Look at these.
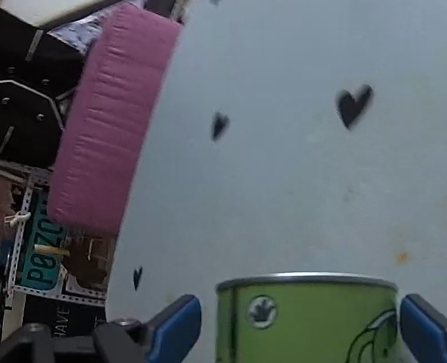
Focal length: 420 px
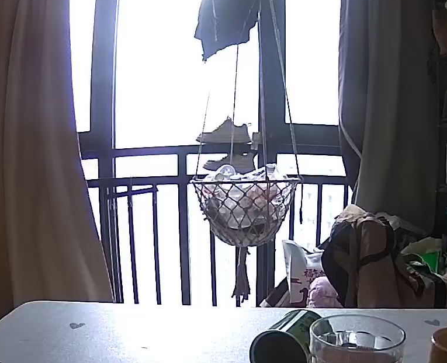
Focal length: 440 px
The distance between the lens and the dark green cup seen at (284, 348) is 44 cm.
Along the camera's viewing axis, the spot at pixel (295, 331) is 44 cm out.
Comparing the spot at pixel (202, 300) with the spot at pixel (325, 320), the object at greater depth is the spot at pixel (202, 300).
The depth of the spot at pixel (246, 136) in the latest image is 211 cm.
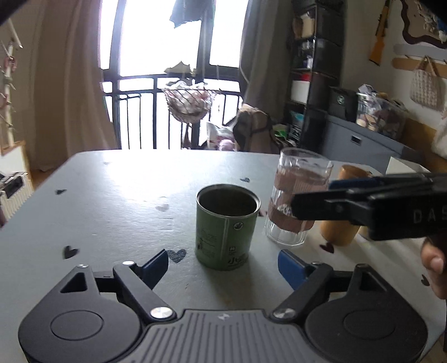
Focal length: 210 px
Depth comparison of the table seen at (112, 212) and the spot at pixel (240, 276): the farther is the table seen at (112, 212).
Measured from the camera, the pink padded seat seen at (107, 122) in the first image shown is 121 cm away.
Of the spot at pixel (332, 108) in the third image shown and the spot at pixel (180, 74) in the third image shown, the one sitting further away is the spot at pixel (180, 74) in the third image shown.
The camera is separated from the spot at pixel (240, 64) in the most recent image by 150 cm.
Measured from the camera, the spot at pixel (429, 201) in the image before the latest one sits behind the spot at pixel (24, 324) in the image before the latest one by 124 cm.
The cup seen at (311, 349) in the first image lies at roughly 11 cm from the camera.
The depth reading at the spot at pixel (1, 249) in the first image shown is 140 cm.
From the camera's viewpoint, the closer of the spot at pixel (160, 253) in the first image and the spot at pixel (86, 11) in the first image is the spot at pixel (160, 253) in the first image.
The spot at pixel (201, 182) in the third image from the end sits 35 cm from the camera.
